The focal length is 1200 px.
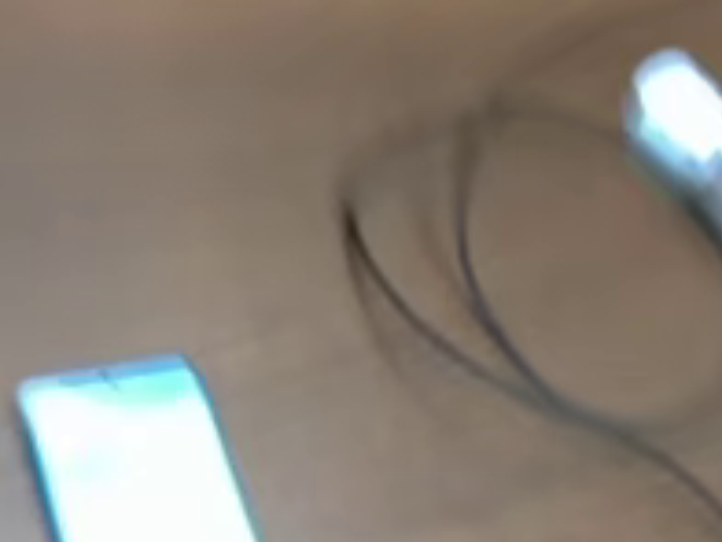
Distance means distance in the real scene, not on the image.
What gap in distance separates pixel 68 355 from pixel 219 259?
88 mm

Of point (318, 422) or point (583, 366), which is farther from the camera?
point (583, 366)

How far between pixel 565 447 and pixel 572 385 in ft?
0.121

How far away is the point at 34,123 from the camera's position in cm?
58.0

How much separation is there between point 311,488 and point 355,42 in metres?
0.270

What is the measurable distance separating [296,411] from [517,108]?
250 millimetres

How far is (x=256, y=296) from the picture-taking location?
1.866ft

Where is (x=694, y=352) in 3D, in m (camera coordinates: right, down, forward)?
(0.183, 0.044, 0.643)

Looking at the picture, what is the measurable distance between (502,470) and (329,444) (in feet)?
0.281

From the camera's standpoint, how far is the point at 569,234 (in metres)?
0.659

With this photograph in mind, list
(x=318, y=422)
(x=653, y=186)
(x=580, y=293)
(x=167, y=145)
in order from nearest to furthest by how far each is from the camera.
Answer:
(x=318, y=422) → (x=167, y=145) → (x=580, y=293) → (x=653, y=186)

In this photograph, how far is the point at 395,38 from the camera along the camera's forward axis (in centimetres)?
69.2

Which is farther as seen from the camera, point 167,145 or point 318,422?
point 167,145

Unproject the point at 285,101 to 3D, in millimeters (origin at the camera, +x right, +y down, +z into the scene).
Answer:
(-37, -86, 639)

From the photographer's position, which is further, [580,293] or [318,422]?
[580,293]

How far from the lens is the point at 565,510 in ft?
1.838

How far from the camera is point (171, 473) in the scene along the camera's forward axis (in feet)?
1.636

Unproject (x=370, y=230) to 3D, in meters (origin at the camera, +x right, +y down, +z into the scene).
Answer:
(0.006, -0.019, 0.611)

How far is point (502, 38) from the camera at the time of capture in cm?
72.3

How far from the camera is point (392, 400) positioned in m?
0.562

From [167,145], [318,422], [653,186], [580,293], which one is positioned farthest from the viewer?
[653,186]

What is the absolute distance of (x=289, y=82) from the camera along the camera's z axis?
2.122 feet

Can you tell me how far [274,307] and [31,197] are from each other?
117 mm
